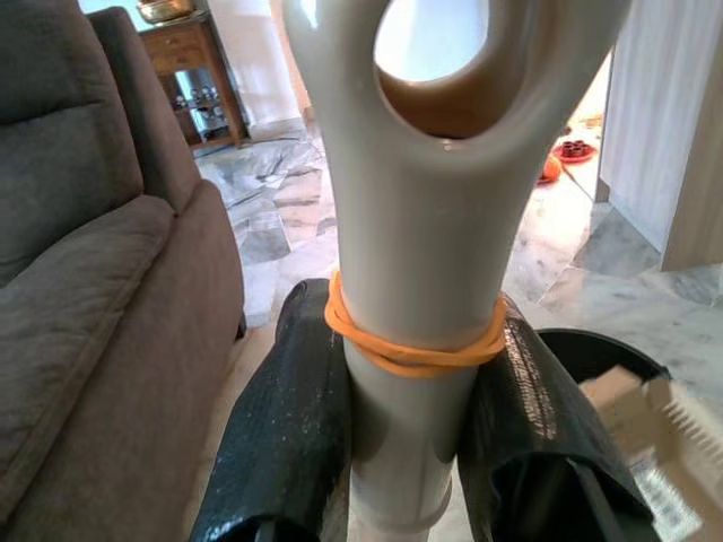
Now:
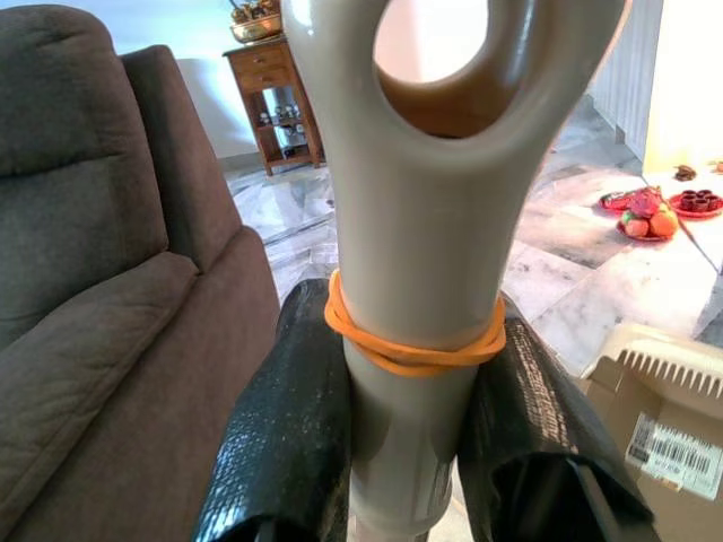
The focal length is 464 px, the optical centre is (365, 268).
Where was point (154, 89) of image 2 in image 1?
[119, 47]
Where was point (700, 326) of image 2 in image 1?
[583, 241]
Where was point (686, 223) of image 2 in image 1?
[567, 166]
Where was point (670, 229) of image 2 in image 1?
[556, 172]
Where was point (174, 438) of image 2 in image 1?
[179, 347]
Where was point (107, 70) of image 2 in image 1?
[81, 25]
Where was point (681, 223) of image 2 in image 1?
[564, 167]
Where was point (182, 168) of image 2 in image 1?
[151, 120]
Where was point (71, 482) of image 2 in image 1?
[117, 361]
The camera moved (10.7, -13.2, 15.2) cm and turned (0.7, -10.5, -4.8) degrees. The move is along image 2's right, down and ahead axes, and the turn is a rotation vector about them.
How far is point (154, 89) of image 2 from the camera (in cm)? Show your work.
Match in image 1: (119, 47)
Lens distortion: small
Corrected for the turn = (119, 47) rotated by (-0.7, 10.5, 4.8) degrees = (237, 54)
Parallax in x = 237 - 154 = 83 px
Pixels from centre = 237 - 365 = -128 px
Depth = (focal length * move right - pixels from centre * move ahead) / parallax = (464 * 10.7 - (-128) * 15.2) / 83 = (4964.8 - (-1945.6)) / 83 = 6910.4 / 83 = 83.3 cm
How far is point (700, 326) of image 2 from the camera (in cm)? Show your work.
Match in image 1: (583, 241)
Lens distortion: small
Corrected for the turn = (583, 241) rotated by (-0.7, 10.5, 4.8) degrees = (699, 268)
Parallax in y = 268 - 326 = -58 px
Pixels from centre = 268 - 268 = 0 px
Depth = (focal length * move down - pixels from centre * move ahead) / parallax = (464 * (-13.2) - 0 * 15.2) / (-58) = (-6124.8 - 0) / (-58) = -6124.8 / (-58) = 105.6 cm
